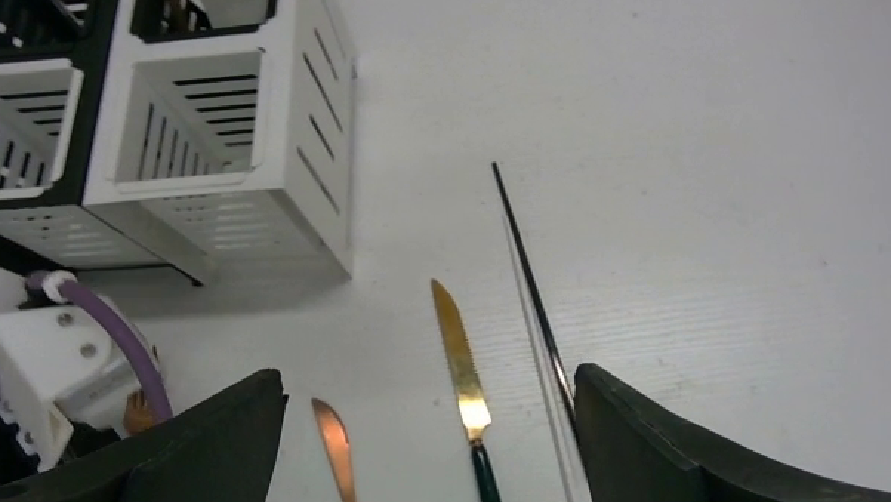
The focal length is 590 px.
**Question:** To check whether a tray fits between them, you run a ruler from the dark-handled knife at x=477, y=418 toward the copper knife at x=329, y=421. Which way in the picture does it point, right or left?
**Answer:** left

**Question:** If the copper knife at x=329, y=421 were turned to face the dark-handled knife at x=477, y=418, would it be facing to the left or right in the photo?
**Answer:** right

